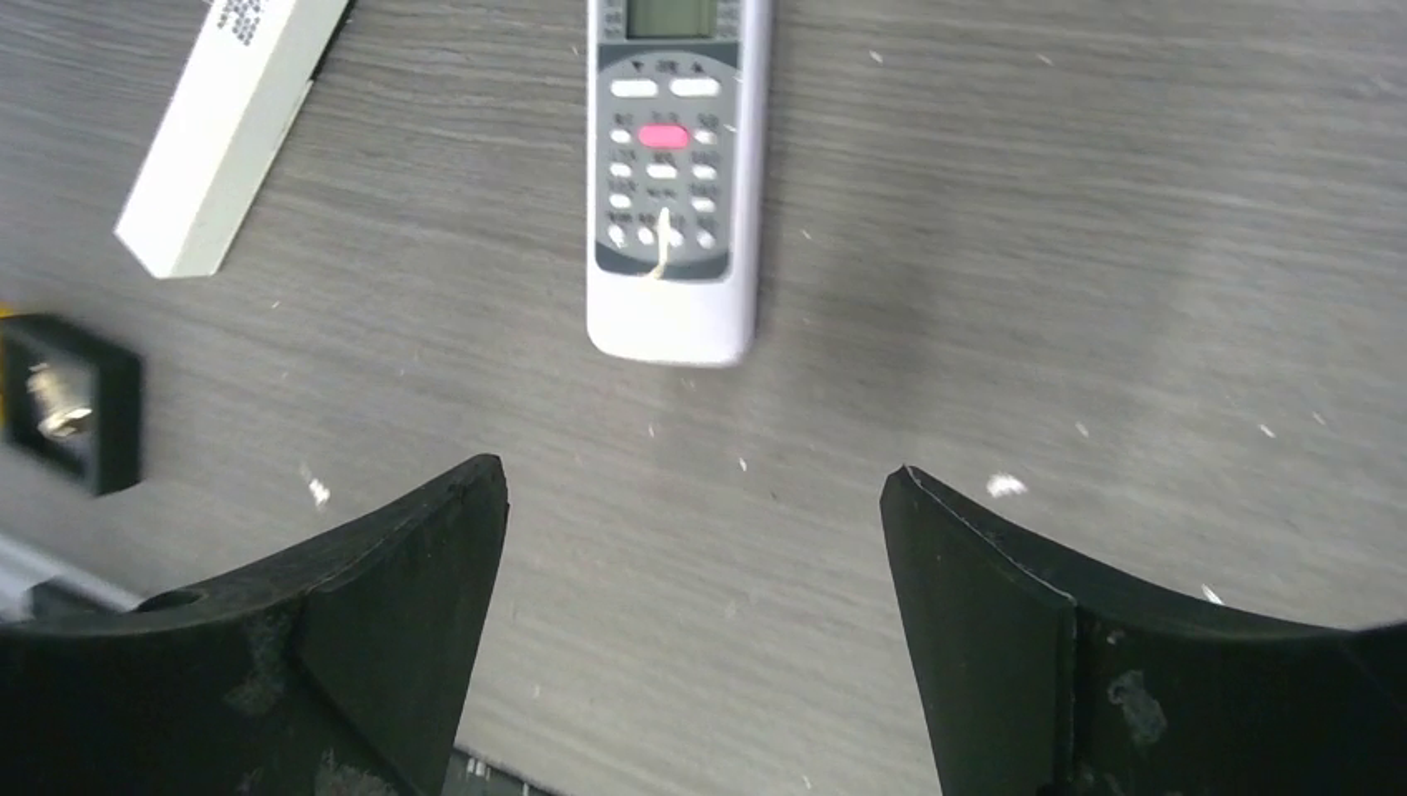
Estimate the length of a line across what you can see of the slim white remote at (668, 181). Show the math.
Actual size ~ 5.4 cm
Edges: (587, 180), (761, 183)
Size in pixels = sqrt((761 - 587)**2 + (183 - 180)**2) = 174 px
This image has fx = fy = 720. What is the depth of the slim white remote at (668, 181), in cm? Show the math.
Depth = focal length * actual size / size in pixels = 720 * 5.4 / 174 = 22.3 cm
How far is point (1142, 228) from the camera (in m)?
0.190
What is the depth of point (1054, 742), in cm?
7.8
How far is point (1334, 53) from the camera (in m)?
0.169
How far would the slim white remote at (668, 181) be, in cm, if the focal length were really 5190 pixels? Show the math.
Depth = focal length * actual size / size in pixels = 5190 * 5.4 / 174 = 161.1 cm
